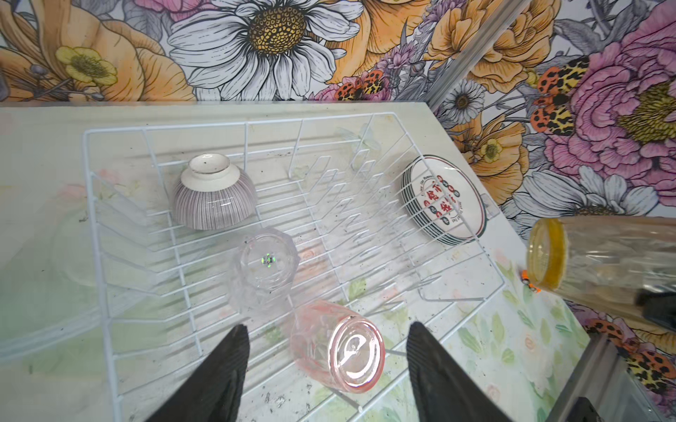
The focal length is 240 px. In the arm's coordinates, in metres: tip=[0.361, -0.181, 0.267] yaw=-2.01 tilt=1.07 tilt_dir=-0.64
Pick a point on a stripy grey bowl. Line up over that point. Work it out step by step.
Stripy grey bowl: pixel (214, 192)
Where the gripper would land: (257, 359)
Offset right in the image ≈ -0.083 m
Offset up in the image ≈ 0.163 m
Image right, in the arm's axes = (cos(yaw), sin(yaw)) = (cos(-2.01), sin(-2.01)) = (-0.425, -0.905)
Image up, in the arm's axes = (-sin(yaw), cos(yaw)) = (0.905, -0.425)
Move = offset right × image right + offset up × image up = -0.083 × (-0.425, -0.905) + 0.163 × (0.905, -0.425) = (0.183, 0.006) m
Goal = tip + move = (0.361, -0.181) + (0.183, 0.006) = (0.544, -0.175) m
Distance to move = √(0.183² + 0.006²) = 0.183 m
Lined up before the move (within 0.02 m)? 0.183 ≥ 0.02, so no
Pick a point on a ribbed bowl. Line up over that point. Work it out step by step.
Ribbed bowl: pixel (202, 210)
Where the gripper would land: (257, 359)
Offset right in the image ≈ -0.093 m
Offset up in the image ≈ 0.144 m
Image right, in the arm's axes = (cos(yaw), sin(yaw)) = (cos(-2.01), sin(-2.01)) = (-0.425, -0.905)
Image up, in the arm's axes = (-sin(yaw), cos(yaw)) = (0.905, -0.425)
Move = offset right × image right + offset up × image up = -0.093 × (-0.425, -0.905) + 0.144 × (0.905, -0.425) = (0.170, 0.023) m
Goal = tip + move = (0.361, -0.181) + (0.170, 0.023) = (0.531, -0.158) m
Distance to move = √(0.170² + 0.023²) = 0.172 m
Lined up before the move (within 0.02 m)? 0.172 ≥ 0.02, so no
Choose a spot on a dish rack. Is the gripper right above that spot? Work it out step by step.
Dish rack: pixel (325, 167)
Where the gripper would land: (257, 359)
Offset right in the image ≈ 0.087 m
Offset up in the image ≈ 0.307 m
Image right, in the arm's axes = (cos(yaw), sin(yaw)) = (cos(-2.01), sin(-2.01)) = (-0.425, -0.905)
Image up, in the arm's axes = (-sin(yaw), cos(yaw)) = (0.905, -0.425)
Move = offset right × image right + offset up × image up = 0.087 × (-0.425, -0.905) + 0.307 × (0.905, -0.425) = (0.241, -0.209) m
Goal = tip + move = (0.361, -0.181) + (0.241, -0.209) = (0.602, -0.390) m
Distance to move = √(0.241² + (-0.209)²) = 0.319 m
Lined up (within 0.02 m)? 0.319 ≥ 0.02, so no
